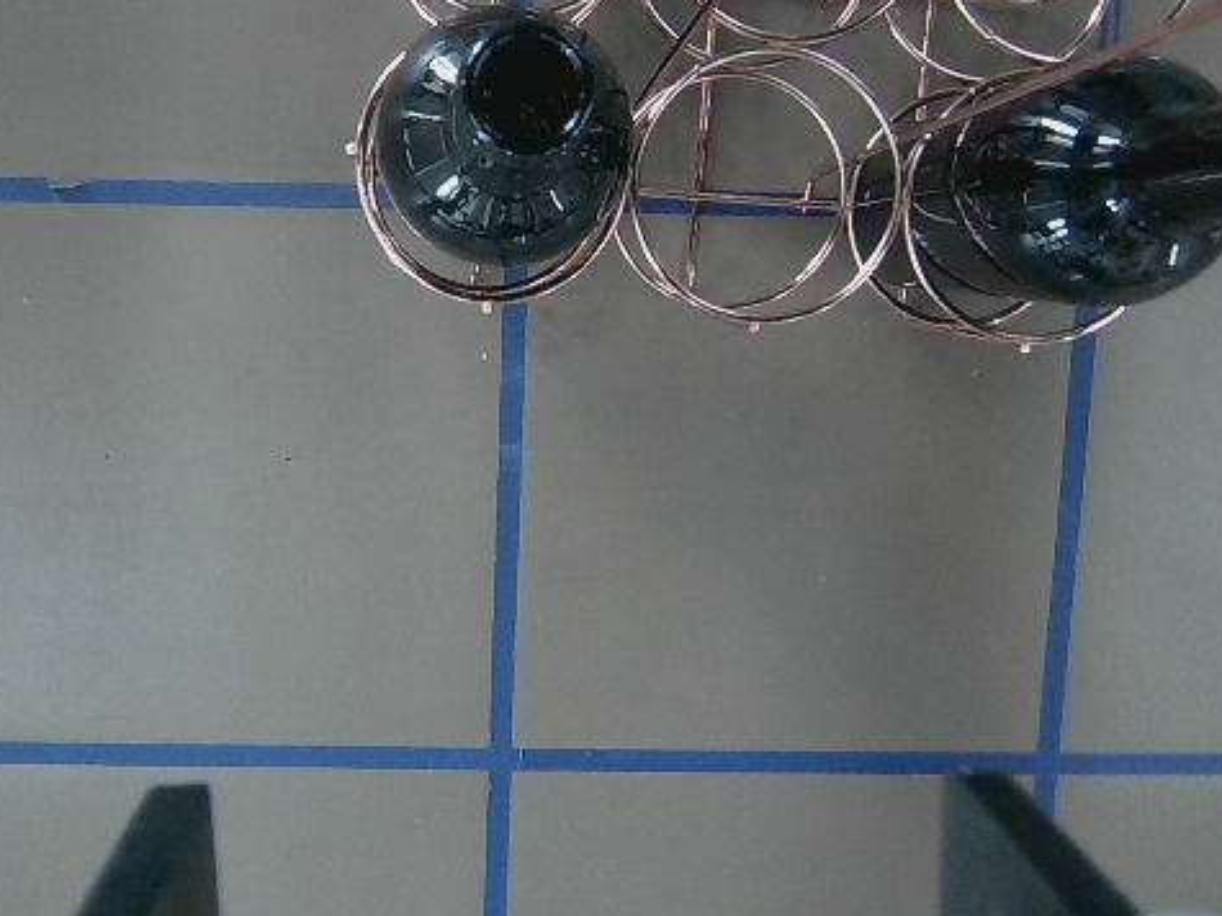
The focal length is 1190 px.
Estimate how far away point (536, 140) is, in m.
0.232
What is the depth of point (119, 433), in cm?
49.3
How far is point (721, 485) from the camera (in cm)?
50.1
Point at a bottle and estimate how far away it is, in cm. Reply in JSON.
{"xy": [502, 106], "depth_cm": 23.1}
